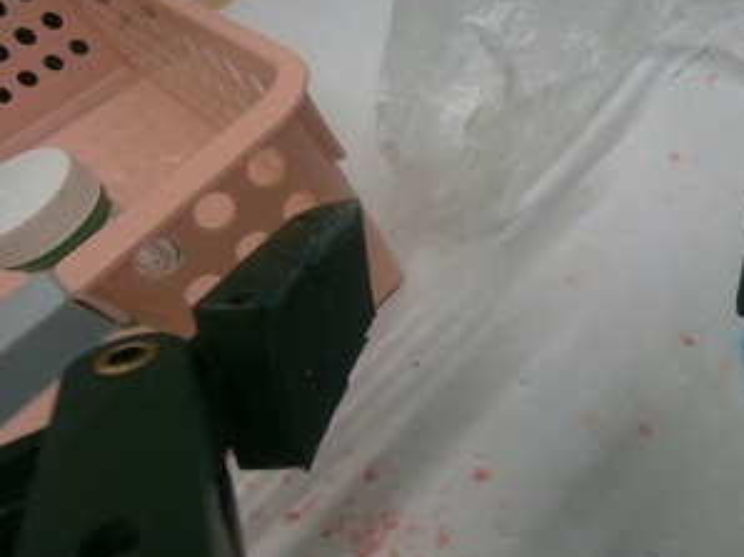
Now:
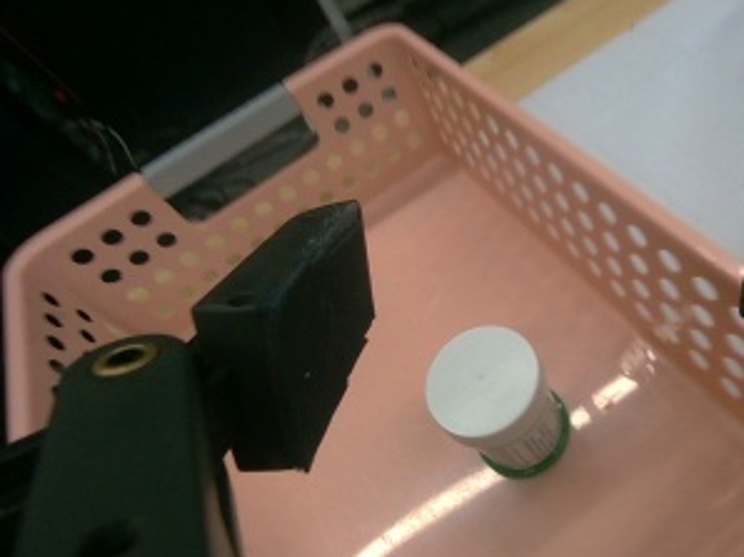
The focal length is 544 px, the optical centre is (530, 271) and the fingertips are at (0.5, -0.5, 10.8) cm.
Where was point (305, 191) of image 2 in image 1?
out of view
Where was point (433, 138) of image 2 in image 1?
[105, 47]
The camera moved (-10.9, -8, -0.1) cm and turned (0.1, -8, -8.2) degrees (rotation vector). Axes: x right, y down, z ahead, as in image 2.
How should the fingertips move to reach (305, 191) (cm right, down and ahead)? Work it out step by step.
In image 1: out of view, so can't triangulate
Depth: about 30.6 cm
Right of the camera = (x - centre x) * depth / focal length = (305 - 530) * 30.6 / 544 = -12.7 cm
Down from the camera = (y - centre y) * depth / focal length = (191 - 271) * 30.6 / 544 = -4.5 cm
Offset = (right, down, depth) - fingertips = (-12.7, -4.5, 30.6) - (0.5, -0.5, 10.8) = (-13.2, -4.0, 19.8) cm
Would closing now pinch that exact spot? no
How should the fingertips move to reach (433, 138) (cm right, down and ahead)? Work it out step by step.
In image 1: (105, 47)
Lens distortion: small
Without the rotation = (105, 47) rotated by (-0.1, 8, 8.2) degrees = (248, 19)
Disparity in x = 248 - 433 = -185 px
Pixels from centre = 248 - 530 = -282 px
Depth = (focal length * move right - pixels from centre * move ahead) / disparity = (544 * (-10.9) - (-282) * (-0.1)) / (-185) = (-5929.6 - 28.2) / (-185) = -5957.8 / (-185) = 32.2 cm
Right of the camera = (x - centre x) * depth / focal length = (433 - 530) * 32.2 / 544 = -5.7 cm
Down from the camera = (y - centre y) * depth / focal length = (138 - 271) * 32.2 / 544 = -7.9 cm
Offset = (right, down, depth) - fingertips = (-5.7, -7.9, 32.2) - (0.5, -0.5, 10.8) = (-6.2, -7.4, 21.4) cm
Would closing now pinch that exact spot? no
